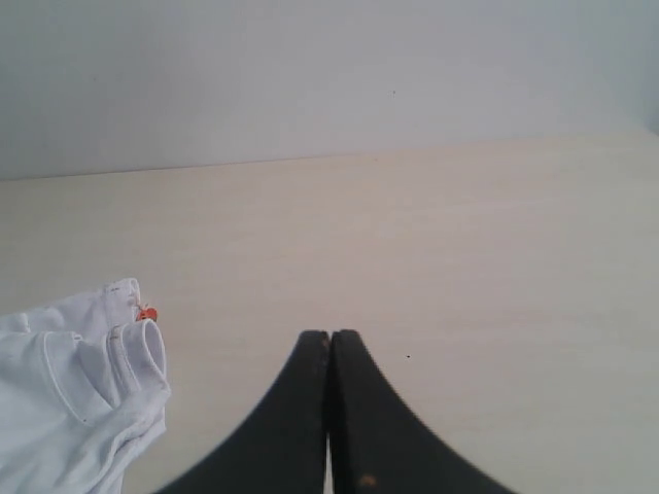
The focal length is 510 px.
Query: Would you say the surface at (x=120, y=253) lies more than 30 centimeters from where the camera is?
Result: yes
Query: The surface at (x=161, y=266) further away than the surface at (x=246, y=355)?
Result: yes
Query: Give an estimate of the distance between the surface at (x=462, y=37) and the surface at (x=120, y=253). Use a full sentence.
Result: The distance separating the surface at (x=462, y=37) and the surface at (x=120, y=253) is roughly 43.4 centimeters.
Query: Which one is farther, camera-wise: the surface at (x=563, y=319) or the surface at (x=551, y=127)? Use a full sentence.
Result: Of the surface at (x=563, y=319) and the surface at (x=551, y=127), the more distant from the viewpoint is the surface at (x=551, y=127).
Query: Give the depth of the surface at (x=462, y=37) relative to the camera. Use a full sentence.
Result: The surface at (x=462, y=37) lies at roughly 57.3 centimeters from the camera.
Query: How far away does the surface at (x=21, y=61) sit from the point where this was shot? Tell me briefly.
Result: The camera depth at the surface at (x=21, y=61) is 56.8 centimeters.
